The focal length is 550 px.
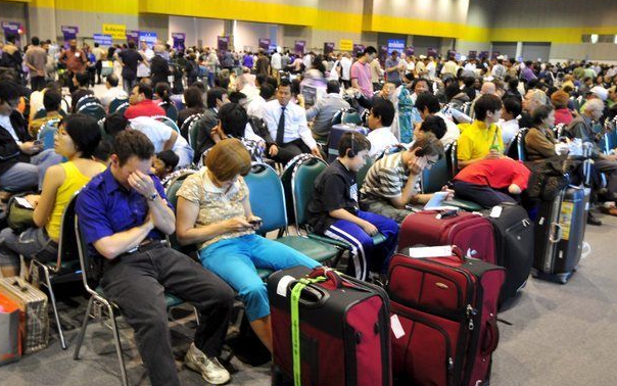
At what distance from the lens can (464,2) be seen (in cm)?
3635

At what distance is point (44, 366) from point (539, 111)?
4468mm

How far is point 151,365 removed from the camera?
2.35 m

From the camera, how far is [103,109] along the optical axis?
596 cm

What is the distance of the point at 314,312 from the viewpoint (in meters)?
2.22

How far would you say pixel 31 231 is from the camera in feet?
9.90

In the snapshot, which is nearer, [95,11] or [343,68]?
[343,68]

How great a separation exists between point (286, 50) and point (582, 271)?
2007cm

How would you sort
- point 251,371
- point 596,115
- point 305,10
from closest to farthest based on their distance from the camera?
point 251,371 → point 596,115 → point 305,10

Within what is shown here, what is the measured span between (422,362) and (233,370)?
0.99 metres

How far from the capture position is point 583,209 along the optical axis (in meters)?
4.32

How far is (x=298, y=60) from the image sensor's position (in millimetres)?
18247

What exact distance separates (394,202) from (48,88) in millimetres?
4544

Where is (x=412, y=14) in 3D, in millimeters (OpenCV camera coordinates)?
(6344, -10913, 33337)

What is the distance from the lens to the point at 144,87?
5.52 m

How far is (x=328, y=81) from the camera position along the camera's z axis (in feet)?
28.8

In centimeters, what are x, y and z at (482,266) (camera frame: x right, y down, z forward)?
(85, 36, 267)

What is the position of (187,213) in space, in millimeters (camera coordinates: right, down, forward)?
(-637, 110, 2864)

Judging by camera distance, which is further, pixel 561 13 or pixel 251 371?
pixel 561 13

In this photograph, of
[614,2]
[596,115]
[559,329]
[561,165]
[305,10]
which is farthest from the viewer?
[614,2]

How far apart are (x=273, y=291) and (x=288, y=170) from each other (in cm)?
143

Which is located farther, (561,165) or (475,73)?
(475,73)

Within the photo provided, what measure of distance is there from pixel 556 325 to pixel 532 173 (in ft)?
4.25
